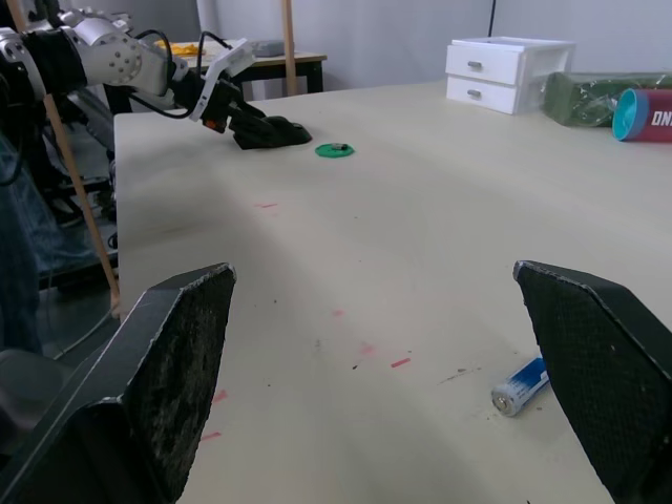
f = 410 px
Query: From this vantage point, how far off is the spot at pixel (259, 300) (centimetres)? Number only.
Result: 27.1
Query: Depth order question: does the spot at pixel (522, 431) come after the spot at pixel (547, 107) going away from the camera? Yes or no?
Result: No
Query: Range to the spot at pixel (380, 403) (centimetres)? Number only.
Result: 20.1
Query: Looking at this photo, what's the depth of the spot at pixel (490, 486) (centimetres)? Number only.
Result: 16.4
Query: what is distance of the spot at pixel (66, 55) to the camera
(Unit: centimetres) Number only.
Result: 41.0
